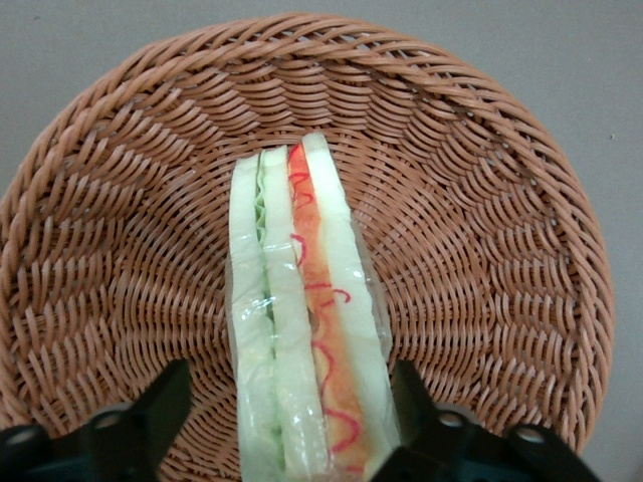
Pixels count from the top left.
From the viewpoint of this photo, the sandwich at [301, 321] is 13 centimeters away.
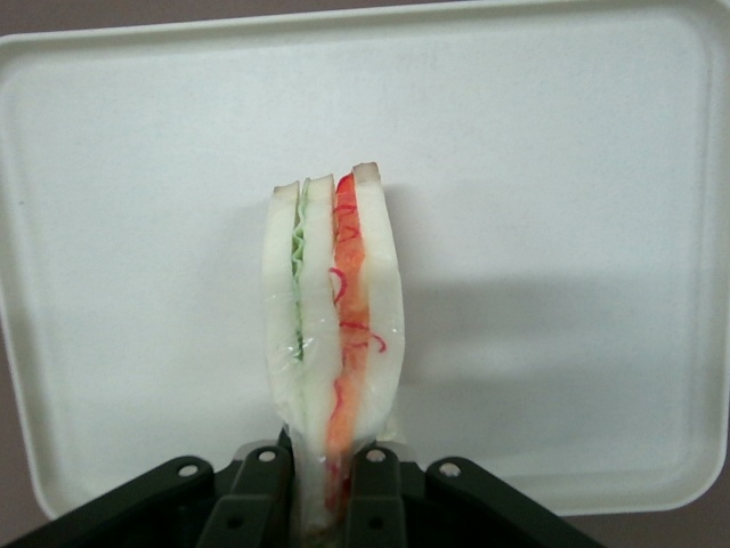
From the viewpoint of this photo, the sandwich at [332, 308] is 13 centimeters away.
